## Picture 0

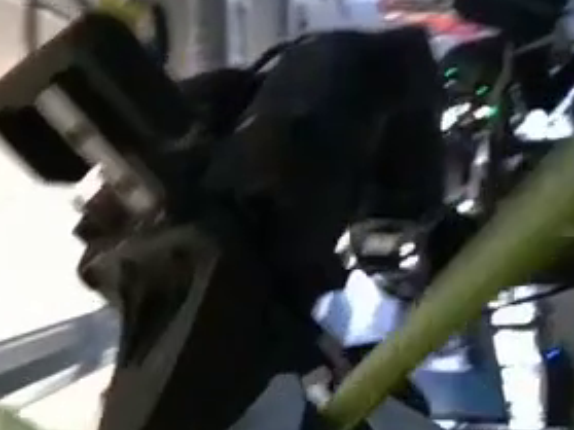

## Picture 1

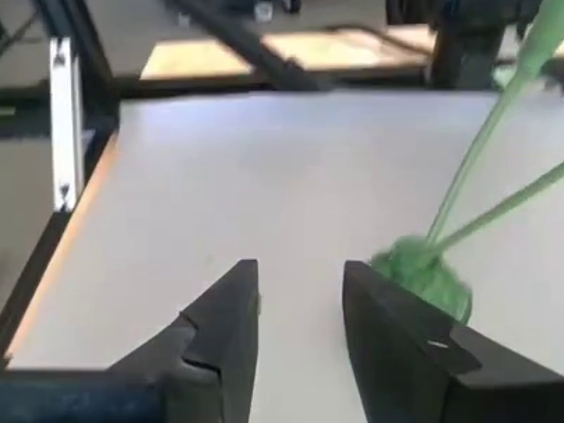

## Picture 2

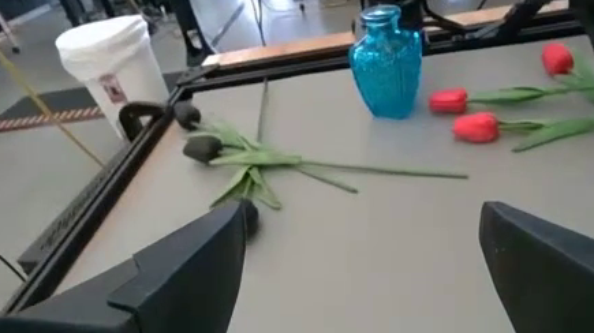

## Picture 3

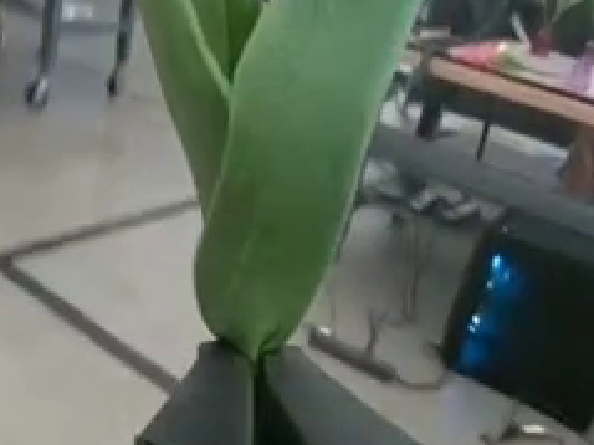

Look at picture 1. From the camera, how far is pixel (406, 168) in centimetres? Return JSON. {"result_cm": 38.1}
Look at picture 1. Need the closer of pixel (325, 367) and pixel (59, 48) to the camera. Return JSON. {"result": "pixel (325, 367)"}
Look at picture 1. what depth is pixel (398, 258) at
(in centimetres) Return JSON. {"result_cm": 24.4}
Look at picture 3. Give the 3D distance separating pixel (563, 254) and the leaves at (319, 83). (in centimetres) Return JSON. {"result_cm": 226.0}
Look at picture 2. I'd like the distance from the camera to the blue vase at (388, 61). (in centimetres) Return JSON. {"result_cm": 49.1}
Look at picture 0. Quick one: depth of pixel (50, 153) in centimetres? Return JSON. {"result_cm": 21.8}
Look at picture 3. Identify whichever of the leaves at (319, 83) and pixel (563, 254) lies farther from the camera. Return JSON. {"result": "pixel (563, 254)"}
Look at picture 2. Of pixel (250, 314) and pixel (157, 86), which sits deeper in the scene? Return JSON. {"result": "pixel (157, 86)"}
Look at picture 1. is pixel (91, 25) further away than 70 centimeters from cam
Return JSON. {"result": false}
